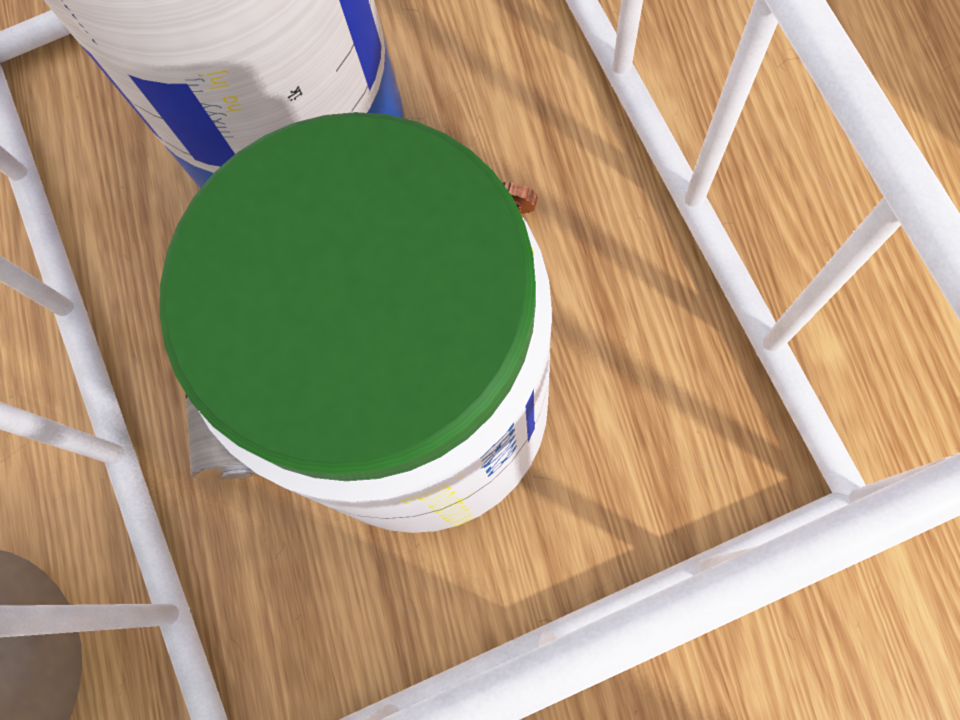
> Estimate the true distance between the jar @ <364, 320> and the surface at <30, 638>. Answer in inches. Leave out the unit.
6.0
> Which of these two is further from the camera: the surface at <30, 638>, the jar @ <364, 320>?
surface at <30, 638>
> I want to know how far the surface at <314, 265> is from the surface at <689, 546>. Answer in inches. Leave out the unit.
6.1
